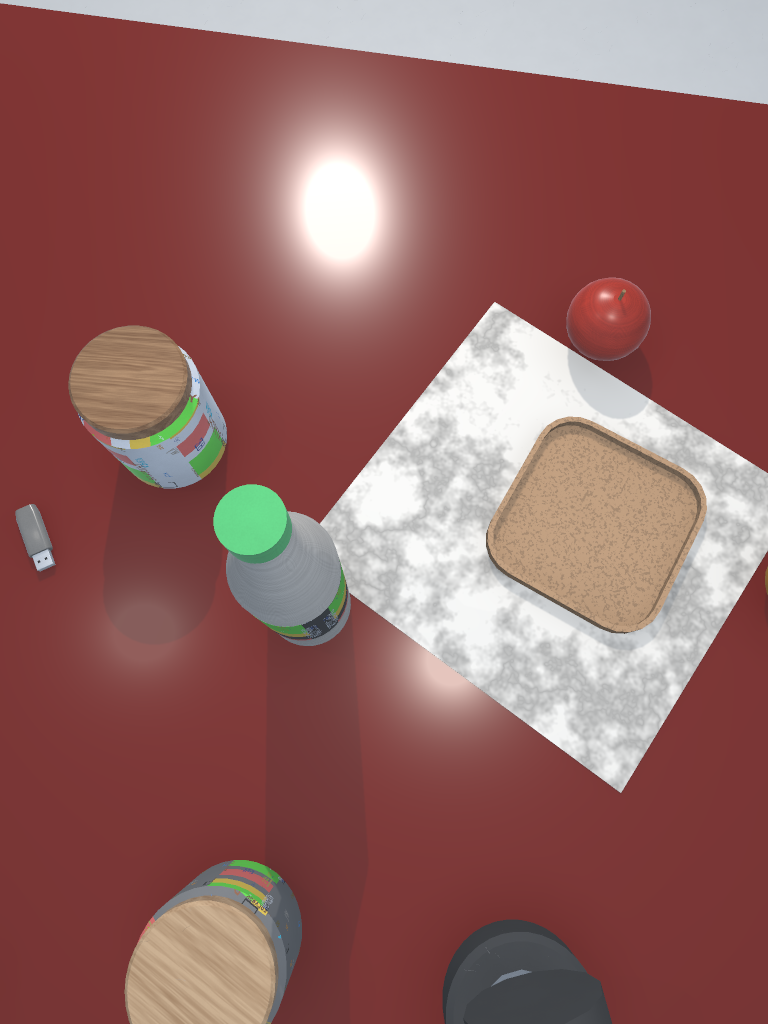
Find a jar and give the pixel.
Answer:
(217, 950)

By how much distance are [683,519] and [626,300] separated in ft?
0.542

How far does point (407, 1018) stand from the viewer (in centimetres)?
44.4

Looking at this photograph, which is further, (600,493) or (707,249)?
(707,249)

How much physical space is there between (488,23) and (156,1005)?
1.989m

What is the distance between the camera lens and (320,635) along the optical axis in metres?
0.464

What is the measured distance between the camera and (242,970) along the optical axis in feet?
1.197

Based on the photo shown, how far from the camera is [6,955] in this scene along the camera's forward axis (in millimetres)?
454

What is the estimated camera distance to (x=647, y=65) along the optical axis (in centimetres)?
167.1

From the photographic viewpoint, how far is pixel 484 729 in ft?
1.610

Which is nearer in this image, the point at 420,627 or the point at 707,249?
the point at 420,627

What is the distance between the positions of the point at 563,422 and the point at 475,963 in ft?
1.194

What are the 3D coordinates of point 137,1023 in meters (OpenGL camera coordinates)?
(-0.124, -0.257, -0.358)

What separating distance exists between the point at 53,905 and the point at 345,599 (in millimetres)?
274

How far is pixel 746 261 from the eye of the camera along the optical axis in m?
0.591

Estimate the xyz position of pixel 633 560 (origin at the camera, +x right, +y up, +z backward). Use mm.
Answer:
(181, -35, -519)

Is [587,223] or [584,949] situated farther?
[587,223]

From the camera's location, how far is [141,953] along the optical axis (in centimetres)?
36.7
